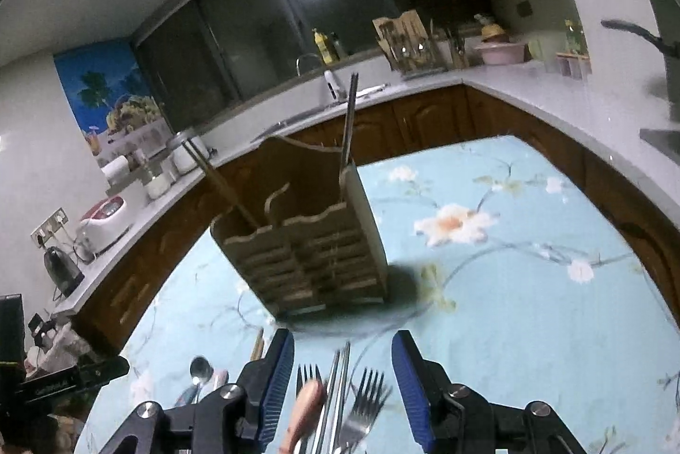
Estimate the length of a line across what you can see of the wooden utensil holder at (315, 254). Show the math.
Actual size ≈ 18.6 cm
Opposite edges: (284, 137), (307, 309)
Apparent size = √((307 - 284)² + (309 - 137)²) = 174 px
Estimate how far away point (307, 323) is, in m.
0.313
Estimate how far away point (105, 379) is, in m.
0.180
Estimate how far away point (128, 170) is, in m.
1.461
